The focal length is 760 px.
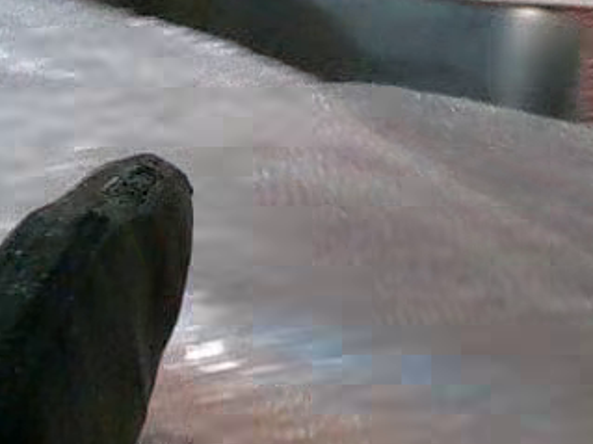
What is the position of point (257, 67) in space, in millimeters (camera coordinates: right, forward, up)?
(-19, 356, 74)

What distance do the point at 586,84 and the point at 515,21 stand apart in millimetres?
180

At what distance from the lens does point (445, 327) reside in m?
0.234

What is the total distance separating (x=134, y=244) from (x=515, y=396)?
16.4 centimetres

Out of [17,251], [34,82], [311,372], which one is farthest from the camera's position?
[34,82]

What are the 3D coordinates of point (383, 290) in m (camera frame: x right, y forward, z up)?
(0.029, 0.247, -0.022)

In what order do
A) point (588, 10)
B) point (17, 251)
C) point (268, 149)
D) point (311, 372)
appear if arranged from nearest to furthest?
point (17, 251)
point (311, 372)
point (268, 149)
point (588, 10)

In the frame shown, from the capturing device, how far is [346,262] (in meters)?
0.256

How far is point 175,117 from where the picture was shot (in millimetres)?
319

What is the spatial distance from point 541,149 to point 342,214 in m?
0.105

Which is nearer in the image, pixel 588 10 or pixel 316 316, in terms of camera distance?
pixel 316 316

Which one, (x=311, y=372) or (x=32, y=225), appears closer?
(x=32, y=225)

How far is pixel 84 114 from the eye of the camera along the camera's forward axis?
324mm

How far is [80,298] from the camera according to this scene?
0.071m

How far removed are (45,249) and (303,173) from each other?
0.217 meters

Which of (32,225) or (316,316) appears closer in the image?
(32,225)

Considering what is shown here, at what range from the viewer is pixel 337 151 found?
29.6cm

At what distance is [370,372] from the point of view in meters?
0.231

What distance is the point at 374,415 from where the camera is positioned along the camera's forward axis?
22.9cm

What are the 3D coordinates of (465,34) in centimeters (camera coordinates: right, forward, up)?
(15.0, 64.6, 16.8)

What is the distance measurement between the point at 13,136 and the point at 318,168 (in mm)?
126

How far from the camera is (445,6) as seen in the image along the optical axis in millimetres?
640

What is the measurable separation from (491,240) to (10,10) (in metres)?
0.283
